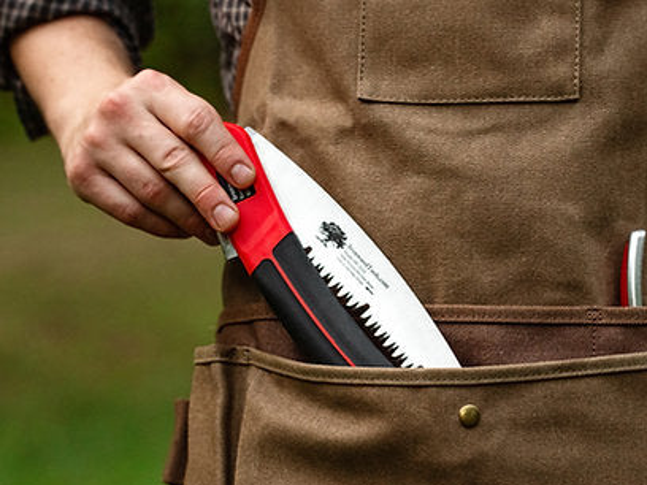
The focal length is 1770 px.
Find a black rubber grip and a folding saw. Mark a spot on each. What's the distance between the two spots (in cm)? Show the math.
Black rubber grip: pixel (317, 301), depth ≈ 112.0 cm
Folding saw: pixel (325, 270), depth ≈ 112.8 cm
Gap across the image ≈ 2.1 cm
Depth gap = 112.8 - 112.0 = 0.8 cm
Distance = sqrt(gap across the image^2 + depth gap^2) = sqrt(2.1^2 + 0.8^2) = 2.2 cm
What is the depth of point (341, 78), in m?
1.143
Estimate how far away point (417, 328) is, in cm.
111.0
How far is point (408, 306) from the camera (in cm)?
111.4
